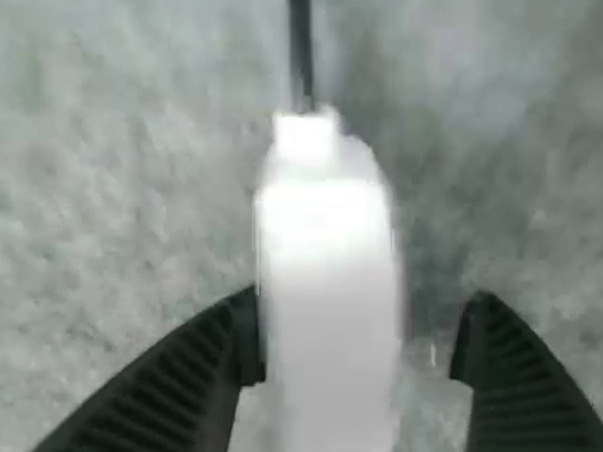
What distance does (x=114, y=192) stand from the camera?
4.76 inches

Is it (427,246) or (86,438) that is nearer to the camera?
(86,438)

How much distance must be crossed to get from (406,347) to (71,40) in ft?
0.29

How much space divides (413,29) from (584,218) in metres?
0.05

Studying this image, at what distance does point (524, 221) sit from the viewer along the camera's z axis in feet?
0.40

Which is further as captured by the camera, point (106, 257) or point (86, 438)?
point (106, 257)

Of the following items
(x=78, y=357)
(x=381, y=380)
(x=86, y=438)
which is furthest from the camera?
(x=78, y=357)

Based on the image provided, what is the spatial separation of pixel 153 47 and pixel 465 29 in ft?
0.18

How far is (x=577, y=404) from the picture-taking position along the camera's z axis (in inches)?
3.73

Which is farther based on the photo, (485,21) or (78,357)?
(78,357)

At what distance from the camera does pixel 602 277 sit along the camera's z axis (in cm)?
12.5

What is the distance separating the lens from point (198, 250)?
0.409 feet

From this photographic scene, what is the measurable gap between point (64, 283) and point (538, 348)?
0.09 metres

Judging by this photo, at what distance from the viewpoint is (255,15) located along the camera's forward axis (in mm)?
109

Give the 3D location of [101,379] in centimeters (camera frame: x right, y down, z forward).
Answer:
(-4.2, 3.2, 13.5)

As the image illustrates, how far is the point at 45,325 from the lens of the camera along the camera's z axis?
0.13m

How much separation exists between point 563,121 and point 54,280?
103 mm

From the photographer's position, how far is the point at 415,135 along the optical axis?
0.379 ft

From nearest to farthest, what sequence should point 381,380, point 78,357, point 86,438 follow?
point 86,438
point 381,380
point 78,357

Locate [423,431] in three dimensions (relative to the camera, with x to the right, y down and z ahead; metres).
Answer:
(0.027, 0.045, 0.138)

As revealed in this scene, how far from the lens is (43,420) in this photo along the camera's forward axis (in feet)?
0.46

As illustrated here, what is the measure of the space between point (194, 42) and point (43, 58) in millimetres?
27

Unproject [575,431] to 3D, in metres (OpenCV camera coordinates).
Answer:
(0.039, 0.029, 0.090)
